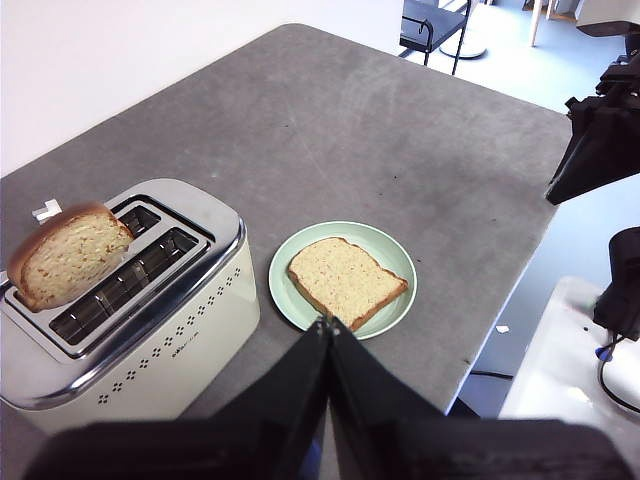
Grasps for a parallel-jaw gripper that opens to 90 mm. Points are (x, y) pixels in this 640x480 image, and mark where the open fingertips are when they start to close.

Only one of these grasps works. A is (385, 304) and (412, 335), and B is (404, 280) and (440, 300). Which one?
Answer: A

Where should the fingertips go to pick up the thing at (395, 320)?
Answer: [[388, 311], [408, 326]]

